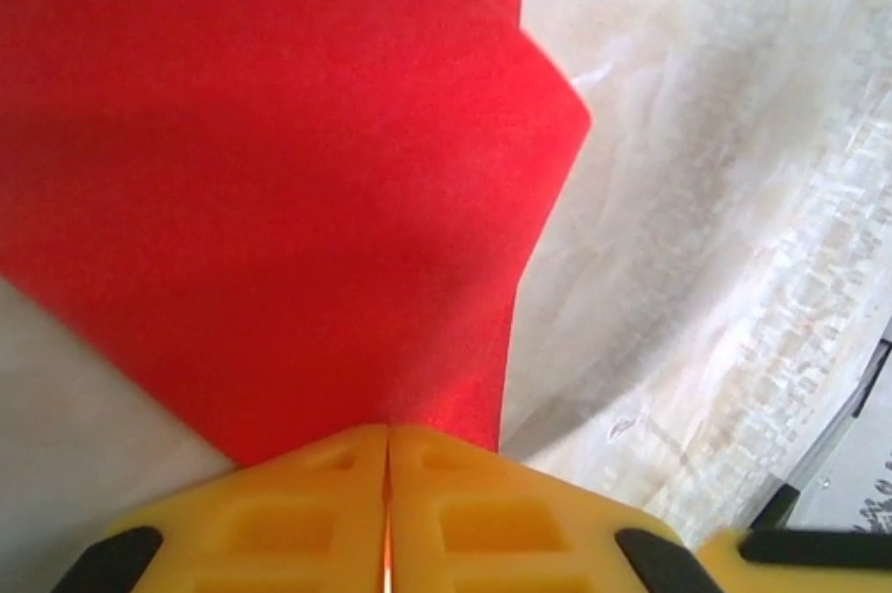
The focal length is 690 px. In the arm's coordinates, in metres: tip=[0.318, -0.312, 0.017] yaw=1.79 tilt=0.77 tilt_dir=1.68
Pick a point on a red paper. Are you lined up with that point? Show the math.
Red paper: pixel (216, 127)
Where the gripper would land if lowered straight down: (377, 447)
Offset right in the picture ≈ -0.017 m
Offset up in the picture ≈ 0.052 m
Picture right, in the arm's axes = (cos(yaw), sin(yaw)) = (cos(1.79), sin(1.79)) = (-0.217, 0.976)
Picture up, in the arm's axes = (-sin(yaw), cos(yaw)) = (-0.976, -0.217)
Move = offset right × picture right + offset up × picture up = -0.017 × (-0.217, 0.976) + 0.052 × (-0.976, -0.217) = (-0.047, -0.028) m
Target = tip + move = (0.318, -0.312) + (-0.047, -0.028) = (0.271, -0.340) m
Length of the move = √((-0.047)² + (-0.028)²) = 0.055 m
Lined up (within 0.02 m)? 0.055 ≥ 0.02, so no
